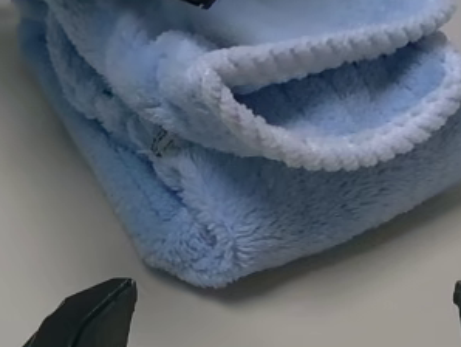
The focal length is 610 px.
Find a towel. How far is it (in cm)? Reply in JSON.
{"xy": [252, 154], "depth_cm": 15.9}
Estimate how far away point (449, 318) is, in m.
0.196
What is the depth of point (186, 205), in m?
0.191
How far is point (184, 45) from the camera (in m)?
0.166
